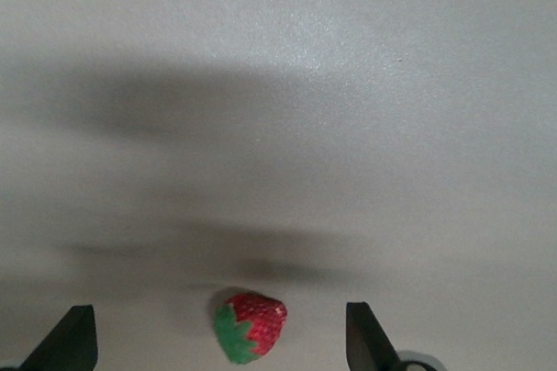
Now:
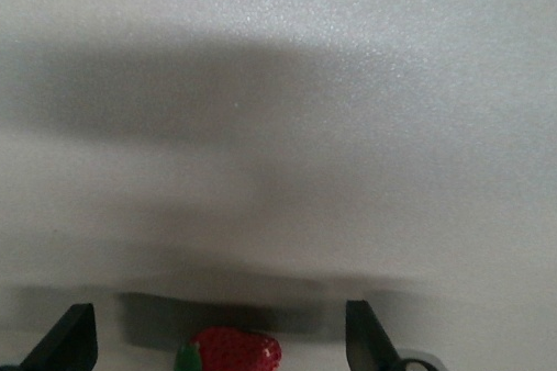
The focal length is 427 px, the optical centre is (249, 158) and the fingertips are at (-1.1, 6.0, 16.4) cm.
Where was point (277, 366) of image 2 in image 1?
[285, 320]
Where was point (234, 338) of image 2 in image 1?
[255, 301]
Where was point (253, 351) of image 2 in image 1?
[269, 310]
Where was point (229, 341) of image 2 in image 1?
[252, 303]
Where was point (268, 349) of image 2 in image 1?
[279, 309]
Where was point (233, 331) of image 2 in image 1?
[254, 296]
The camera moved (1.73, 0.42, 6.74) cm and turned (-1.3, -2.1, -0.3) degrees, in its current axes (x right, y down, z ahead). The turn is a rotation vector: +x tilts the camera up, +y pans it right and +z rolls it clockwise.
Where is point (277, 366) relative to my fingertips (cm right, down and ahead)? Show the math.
Same point in image 1: (285, 320)
Lens distortion: small
Corrected for the turn = (285, 320) rotated by (1.3, 2.1, 0.3) degrees = (300, 310)
Disparity in y = 310 - 366 = -56 px
Pixels from centre = 310 - 158 = 152 px
Depth = (focal length * move down - pixels from centre * move ahead) / disparity = (427 * 0.42 - 152 * 6.74) / (-56) = (179.34 - 1024.48) / (-56) = -845.14 / (-56) = 15.1 cm
Right of the camera = (x - centre x) * depth / focal length = (277 - 249) * 15.1 / 427 = 1.0 cm
Down from the camera = (y - centre y) * depth / focal length = (366 - 158) * 15.1 / 427 = 7.4 cm
From the fingertips = (right, down, depth) - fingertips = (1.0, 7.4, 15.1) - (-1.1, 6.0, 16.4) = (2.1, 1.4, -1.3) cm
Would the fingertips close on that exact spot? maybe
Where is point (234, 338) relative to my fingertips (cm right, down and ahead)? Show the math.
Same point in image 1: (255, 301)
Lens distortion: small
Corrected for the turn = (255, 301) rotated by (1.3, 2.1, 0.3) degrees = (270, 291)
Disparity in y = 291 - 338 = -47 px
Pixels from centre = 291 - 158 = 133 px
Depth = (focal length * move down - pixels from centre * move ahead) / disparity = (427 * 0.42 - 133 * 6.74) / (-47) = (179.34 - 896.42) / (-47) = -717.08 / (-47) = 15.3 cm
Right of the camera = (x - centre x) * depth / focal length = (234 - 249) * 15.3 / 427 = -0.5 cm
Down from the camera = (y - centre y) * depth / focal length = (338 - 158) * 15.3 / 427 = 6.4 cm
From the fingertips = (right, down, depth) - fingertips = (-0.5, 6.4, 15.3) - (-1.1, 6.0, 16.4) = (0.6, 0.4, -1.1) cm
Would the fingertips close on that exact spot? yes
